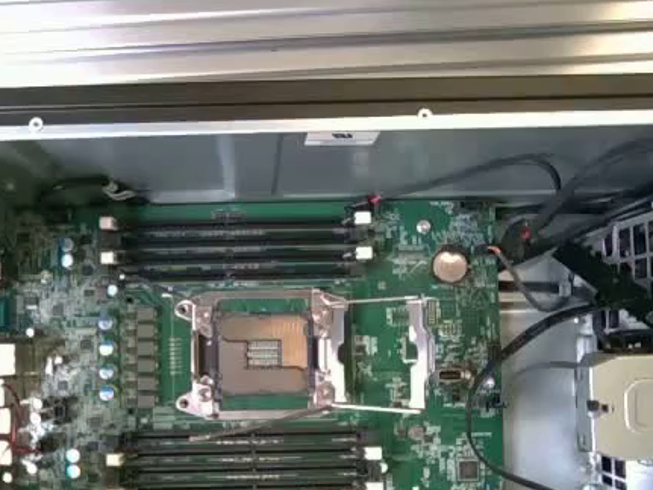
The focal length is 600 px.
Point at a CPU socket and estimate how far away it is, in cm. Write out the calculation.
Position in the image: (267, 360)
Edge pixels: (191, 354), (338, 354)
Size in pixels = 338 - 191 = 147 px
Actual size ~ 8.7 cm
Depth = focal length * actual size / size in pixels = 600 * 8.7 / 147 = 35.5 cm
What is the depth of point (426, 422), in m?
0.355
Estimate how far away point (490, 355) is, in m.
0.356
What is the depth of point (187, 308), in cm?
35.8
